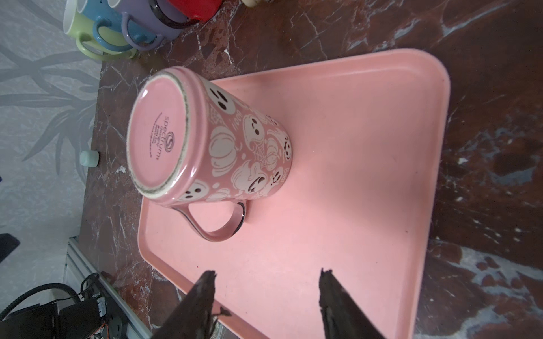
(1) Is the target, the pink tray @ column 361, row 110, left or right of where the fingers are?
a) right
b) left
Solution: a
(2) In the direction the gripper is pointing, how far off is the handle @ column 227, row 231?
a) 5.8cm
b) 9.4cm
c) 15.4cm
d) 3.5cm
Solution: b
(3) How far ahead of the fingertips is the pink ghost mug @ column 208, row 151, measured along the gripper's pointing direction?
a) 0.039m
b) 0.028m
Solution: a
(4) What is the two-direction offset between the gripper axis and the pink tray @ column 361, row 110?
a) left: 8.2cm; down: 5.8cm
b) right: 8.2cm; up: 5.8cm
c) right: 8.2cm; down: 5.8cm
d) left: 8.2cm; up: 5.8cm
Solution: b
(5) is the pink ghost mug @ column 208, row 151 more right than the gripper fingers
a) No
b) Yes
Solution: a
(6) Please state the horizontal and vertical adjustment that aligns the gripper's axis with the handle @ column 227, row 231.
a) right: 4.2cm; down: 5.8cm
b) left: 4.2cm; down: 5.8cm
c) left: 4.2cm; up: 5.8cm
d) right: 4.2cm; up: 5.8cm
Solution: b
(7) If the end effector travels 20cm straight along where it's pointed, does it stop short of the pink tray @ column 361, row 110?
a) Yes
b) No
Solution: b
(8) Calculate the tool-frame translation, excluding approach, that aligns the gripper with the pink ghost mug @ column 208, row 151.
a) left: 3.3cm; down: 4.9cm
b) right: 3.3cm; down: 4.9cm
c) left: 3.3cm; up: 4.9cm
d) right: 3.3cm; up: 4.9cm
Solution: c
